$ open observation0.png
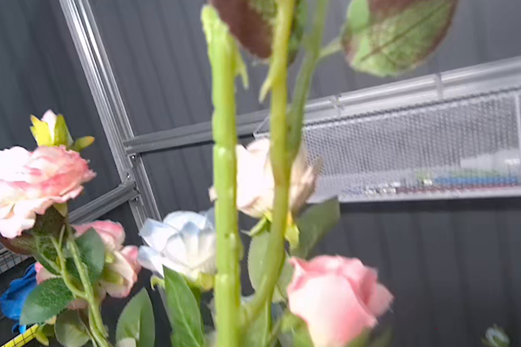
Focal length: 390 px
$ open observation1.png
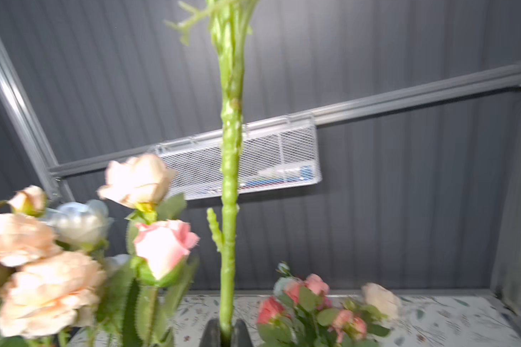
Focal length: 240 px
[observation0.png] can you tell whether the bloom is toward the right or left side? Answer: right
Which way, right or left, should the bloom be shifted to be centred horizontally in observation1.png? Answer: right
